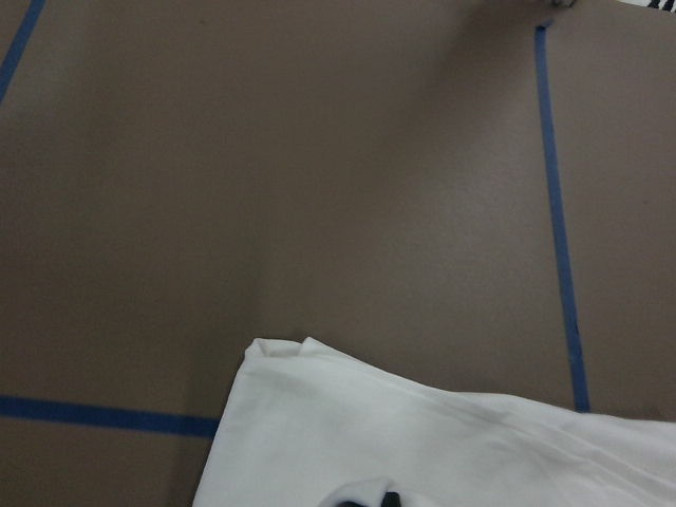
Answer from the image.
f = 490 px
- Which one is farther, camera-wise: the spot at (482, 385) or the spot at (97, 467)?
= spot at (482, 385)
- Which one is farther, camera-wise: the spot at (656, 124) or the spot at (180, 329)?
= spot at (656, 124)
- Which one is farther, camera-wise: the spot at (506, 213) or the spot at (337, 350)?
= spot at (506, 213)
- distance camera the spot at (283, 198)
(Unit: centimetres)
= 33.0
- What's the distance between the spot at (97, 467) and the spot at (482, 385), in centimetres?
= 21.9
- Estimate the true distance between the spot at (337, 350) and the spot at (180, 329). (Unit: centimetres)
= 9.4
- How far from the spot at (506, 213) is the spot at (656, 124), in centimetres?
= 17.0
